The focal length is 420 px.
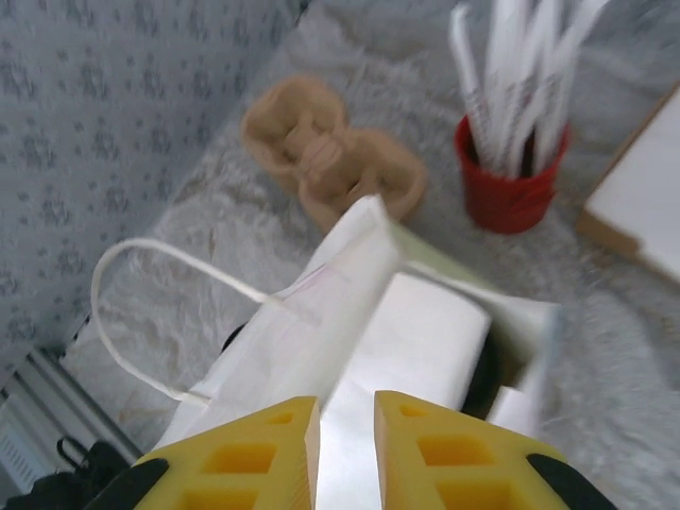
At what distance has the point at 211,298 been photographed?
0.555 m

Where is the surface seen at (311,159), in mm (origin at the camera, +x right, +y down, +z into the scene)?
(-29, -94, 409)

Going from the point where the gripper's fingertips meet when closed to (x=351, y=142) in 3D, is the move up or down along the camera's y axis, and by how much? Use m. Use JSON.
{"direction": "up", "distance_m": 0.147}

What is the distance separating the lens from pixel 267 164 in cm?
42.4

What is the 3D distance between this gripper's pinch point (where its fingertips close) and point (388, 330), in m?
0.146

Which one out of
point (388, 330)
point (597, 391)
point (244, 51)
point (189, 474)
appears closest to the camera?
point (189, 474)

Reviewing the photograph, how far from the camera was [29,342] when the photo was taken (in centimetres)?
62.1

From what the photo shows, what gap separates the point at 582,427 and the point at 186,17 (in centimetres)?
72.4

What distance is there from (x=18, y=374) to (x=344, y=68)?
2.222 feet

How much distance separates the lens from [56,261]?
606 mm

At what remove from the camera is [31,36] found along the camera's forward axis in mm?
478

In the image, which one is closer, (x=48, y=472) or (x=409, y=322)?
(x=409, y=322)

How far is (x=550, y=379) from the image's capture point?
0.392 metres

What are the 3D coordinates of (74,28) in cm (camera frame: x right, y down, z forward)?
(-33.0, -28.2, 50.9)

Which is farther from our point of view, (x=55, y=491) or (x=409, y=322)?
(x=55, y=491)

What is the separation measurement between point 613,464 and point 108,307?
0.641 m

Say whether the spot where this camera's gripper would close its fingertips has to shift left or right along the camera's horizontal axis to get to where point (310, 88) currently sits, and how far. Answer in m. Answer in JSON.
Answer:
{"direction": "left", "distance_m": 0.033}

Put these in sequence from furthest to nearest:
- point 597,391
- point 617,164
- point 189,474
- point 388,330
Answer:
point 617,164 > point 597,391 > point 388,330 > point 189,474

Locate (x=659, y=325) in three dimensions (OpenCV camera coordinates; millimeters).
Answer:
(295, 65, 381)

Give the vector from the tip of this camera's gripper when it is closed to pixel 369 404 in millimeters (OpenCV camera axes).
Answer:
(14, 44, 128)

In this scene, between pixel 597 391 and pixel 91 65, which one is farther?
pixel 91 65

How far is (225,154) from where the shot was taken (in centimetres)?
64.7

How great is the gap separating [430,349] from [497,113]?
0.869 ft

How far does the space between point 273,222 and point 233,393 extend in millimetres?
362

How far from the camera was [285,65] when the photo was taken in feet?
2.229

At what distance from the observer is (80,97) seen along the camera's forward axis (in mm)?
543

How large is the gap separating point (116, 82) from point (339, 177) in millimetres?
384
